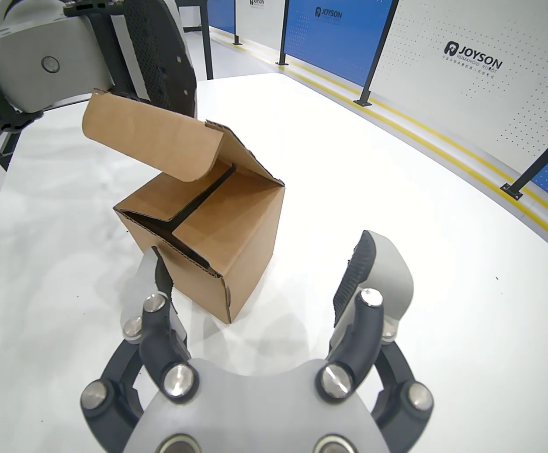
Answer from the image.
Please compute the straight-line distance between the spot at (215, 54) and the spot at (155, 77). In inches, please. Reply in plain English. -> About 149.2 inches apart.
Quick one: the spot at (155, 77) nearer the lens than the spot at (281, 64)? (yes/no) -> yes
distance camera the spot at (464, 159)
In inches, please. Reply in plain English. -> It's roughly 64.4 inches from the lens.
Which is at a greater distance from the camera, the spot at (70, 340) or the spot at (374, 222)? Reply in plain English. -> The spot at (374, 222), it's more distant.
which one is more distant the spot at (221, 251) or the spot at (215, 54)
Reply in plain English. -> I'd go with the spot at (215, 54).
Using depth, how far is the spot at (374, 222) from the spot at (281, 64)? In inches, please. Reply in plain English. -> ~131.7 inches
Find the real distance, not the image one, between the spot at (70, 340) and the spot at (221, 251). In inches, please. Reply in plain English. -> About 5.8 inches.
